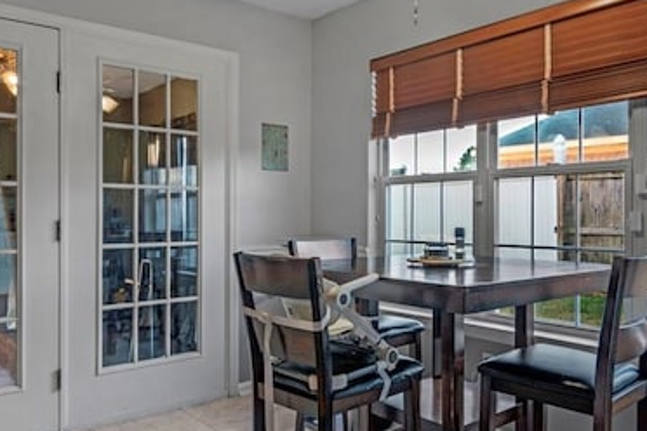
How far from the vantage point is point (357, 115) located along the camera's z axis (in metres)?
3.84

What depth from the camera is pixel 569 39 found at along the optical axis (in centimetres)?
258

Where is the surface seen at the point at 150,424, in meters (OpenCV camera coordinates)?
(-0.91, 1.12, 3.36)

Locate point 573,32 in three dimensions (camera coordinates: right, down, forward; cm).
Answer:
(110, -81, 256)

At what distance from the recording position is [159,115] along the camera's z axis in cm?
359

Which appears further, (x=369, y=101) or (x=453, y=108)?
(x=369, y=101)

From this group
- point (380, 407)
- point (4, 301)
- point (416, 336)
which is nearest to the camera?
point (380, 407)

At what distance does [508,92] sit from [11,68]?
7.98 ft

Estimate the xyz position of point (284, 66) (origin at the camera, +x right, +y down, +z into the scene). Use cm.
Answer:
(-25, -99, 407)

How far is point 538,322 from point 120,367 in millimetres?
2234

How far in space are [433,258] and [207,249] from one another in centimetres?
177

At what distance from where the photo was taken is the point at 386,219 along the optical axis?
3.75 meters

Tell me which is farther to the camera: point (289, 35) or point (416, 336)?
point (289, 35)

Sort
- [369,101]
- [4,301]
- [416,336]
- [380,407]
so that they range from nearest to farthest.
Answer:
[380,407] < [416,336] < [4,301] < [369,101]

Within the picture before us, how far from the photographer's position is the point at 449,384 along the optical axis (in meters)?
1.93

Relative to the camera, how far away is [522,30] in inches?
109

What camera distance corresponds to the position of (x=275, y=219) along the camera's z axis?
4.04 meters

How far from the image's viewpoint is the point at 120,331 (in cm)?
347

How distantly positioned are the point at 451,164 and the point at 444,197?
0.19 meters

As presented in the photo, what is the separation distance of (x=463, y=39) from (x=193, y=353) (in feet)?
7.77

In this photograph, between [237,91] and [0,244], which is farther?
[237,91]

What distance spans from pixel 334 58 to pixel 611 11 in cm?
194

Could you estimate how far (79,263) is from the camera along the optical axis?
333cm
